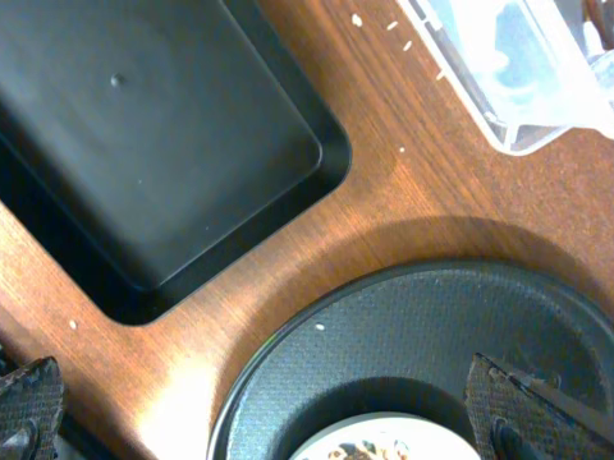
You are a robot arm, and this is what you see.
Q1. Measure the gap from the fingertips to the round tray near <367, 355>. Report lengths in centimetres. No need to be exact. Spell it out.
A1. Twenty-five centimetres

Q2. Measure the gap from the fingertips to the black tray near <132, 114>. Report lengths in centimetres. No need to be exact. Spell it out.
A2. Twenty-three centimetres

